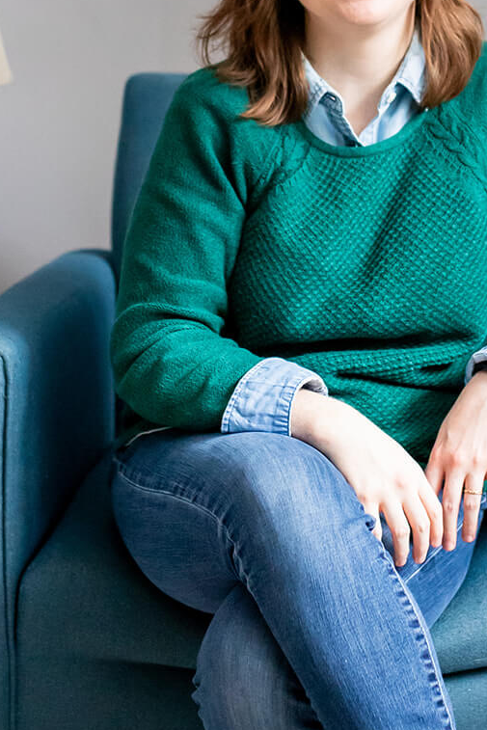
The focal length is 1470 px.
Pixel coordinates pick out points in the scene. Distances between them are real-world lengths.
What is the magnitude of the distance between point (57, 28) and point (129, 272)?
3.90ft

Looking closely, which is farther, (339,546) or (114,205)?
(114,205)

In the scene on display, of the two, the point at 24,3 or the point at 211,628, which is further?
the point at 24,3

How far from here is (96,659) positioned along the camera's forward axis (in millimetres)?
1462

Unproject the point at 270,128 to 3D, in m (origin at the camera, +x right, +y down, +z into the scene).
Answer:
(0.03, -0.24, 1.49)

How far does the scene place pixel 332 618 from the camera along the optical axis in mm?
1190

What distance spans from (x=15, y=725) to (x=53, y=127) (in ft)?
4.44

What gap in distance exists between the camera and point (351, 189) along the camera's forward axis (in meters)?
1.47

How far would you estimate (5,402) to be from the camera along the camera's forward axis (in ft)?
4.71

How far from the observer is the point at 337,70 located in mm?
1530

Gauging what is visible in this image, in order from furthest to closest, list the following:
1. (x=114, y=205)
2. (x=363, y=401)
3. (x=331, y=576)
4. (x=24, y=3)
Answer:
1. (x=24, y=3)
2. (x=114, y=205)
3. (x=363, y=401)
4. (x=331, y=576)

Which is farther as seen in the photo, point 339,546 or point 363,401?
point 363,401

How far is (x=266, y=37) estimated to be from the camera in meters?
1.53

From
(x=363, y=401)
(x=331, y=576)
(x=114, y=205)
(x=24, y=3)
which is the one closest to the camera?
(x=331, y=576)

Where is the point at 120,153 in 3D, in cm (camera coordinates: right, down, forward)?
(-17, -29, 205)

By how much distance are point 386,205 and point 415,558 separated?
0.36 meters

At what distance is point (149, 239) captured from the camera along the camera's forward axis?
1.48 meters

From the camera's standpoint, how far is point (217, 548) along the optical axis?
1304mm

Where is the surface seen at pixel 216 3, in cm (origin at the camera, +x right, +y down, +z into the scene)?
(-5, -69, 280)

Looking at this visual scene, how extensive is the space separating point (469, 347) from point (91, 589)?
0.45 meters

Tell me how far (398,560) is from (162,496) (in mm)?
225

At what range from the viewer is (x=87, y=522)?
1545mm

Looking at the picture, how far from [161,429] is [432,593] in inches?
12.2
